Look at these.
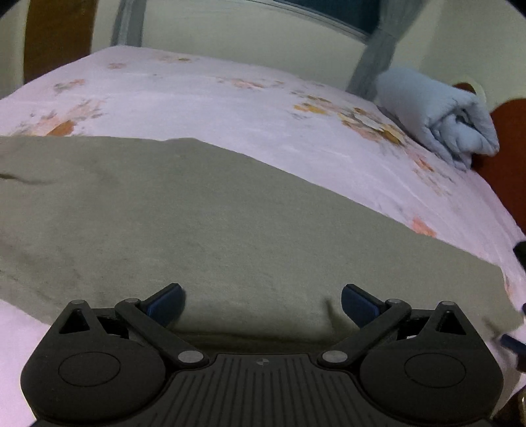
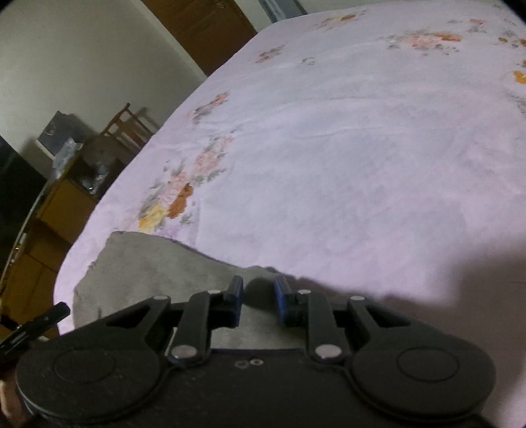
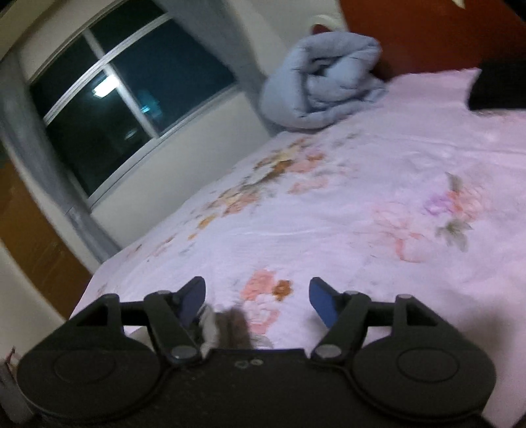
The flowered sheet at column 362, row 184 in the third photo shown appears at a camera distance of 37.8 cm.
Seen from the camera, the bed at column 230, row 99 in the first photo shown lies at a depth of 47.9 cm.
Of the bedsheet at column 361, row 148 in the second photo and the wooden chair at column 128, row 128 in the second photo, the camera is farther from the wooden chair.
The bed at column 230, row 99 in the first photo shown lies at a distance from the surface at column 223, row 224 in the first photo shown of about 39.2 cm.
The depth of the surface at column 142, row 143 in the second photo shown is 175.6 cm.
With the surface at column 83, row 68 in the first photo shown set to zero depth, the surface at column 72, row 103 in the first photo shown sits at -17.4 cm.
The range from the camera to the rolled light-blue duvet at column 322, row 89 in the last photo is 73.0 cm.
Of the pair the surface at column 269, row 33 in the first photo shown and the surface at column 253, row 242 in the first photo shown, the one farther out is the surface at column 269, row 33 in the first photo shown.
